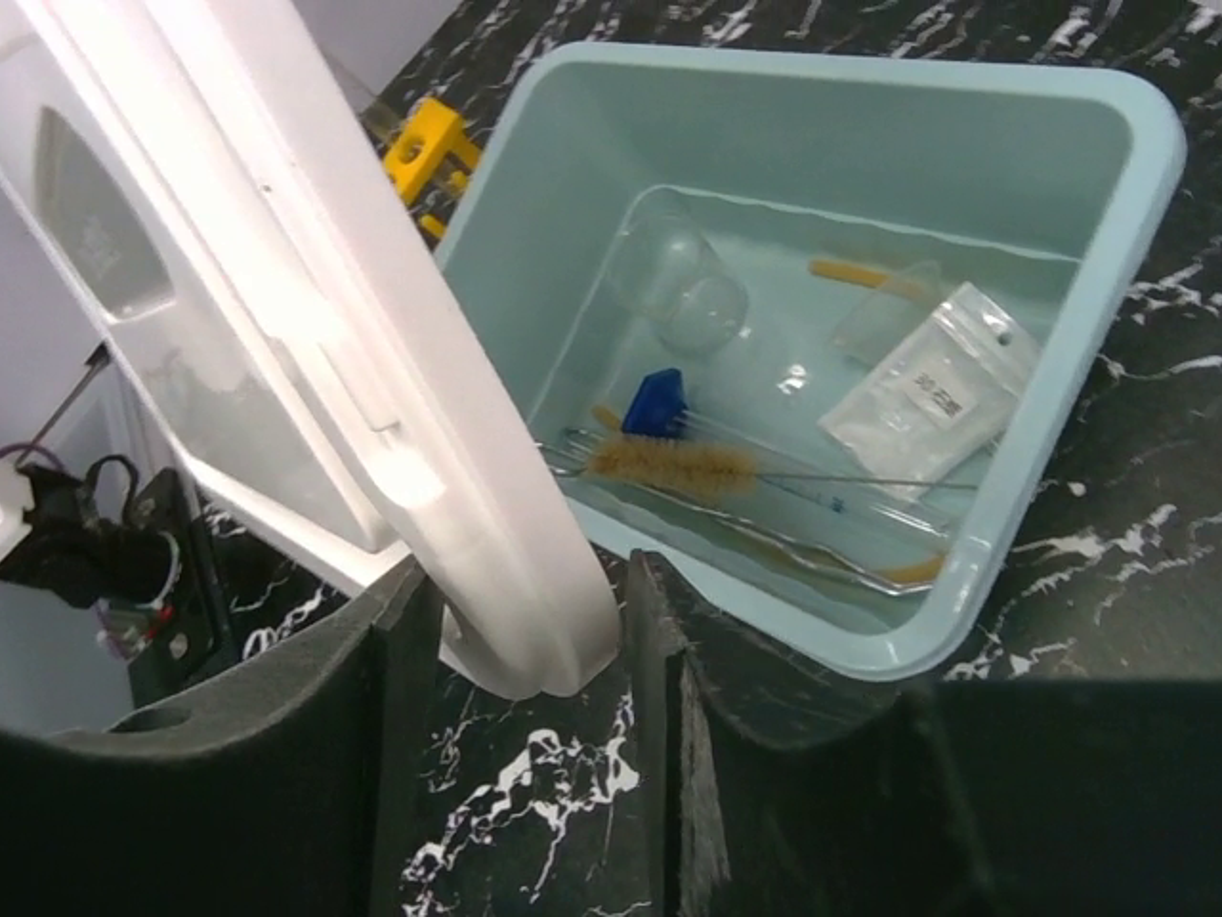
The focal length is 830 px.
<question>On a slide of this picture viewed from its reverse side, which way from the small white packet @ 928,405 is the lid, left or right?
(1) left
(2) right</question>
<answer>(2)</answer>
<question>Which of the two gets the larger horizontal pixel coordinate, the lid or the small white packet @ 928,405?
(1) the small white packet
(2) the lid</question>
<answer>(1)</answer>
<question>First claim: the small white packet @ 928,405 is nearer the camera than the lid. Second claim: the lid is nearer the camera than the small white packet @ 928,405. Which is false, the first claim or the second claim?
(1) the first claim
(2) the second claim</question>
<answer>(1)</answer>
